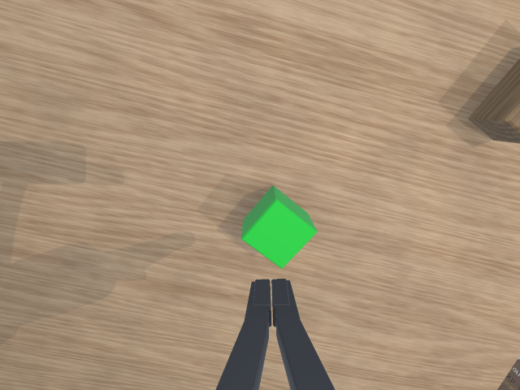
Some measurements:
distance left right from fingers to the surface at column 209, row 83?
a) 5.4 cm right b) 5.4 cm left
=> b) 5.4 cm left
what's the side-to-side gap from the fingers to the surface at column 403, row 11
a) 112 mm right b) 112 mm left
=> a) 112 mm right
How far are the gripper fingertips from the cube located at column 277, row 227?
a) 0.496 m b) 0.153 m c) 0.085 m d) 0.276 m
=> c) 0.085 m
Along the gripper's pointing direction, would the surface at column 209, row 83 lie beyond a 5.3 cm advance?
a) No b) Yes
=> b) Yes
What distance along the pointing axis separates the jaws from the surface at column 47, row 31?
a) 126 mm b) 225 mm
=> a) 126 mm
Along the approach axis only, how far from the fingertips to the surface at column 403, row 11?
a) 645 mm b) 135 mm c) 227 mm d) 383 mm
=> b) 135 mm
